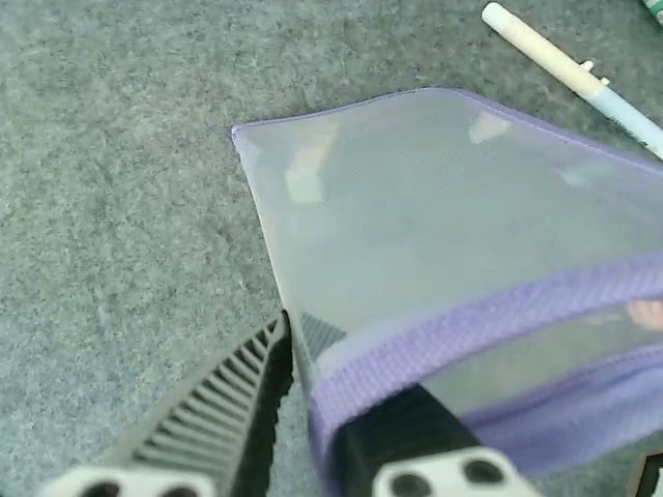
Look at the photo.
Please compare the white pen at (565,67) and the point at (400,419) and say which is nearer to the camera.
The point at (400,419).
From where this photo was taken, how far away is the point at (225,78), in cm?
27.5 centimeters.
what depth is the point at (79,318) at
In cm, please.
27.0 centimeters.
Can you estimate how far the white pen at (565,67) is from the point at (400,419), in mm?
255 millimeters.
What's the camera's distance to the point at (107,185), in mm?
272 millimeters.
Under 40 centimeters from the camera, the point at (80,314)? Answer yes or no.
Yes.
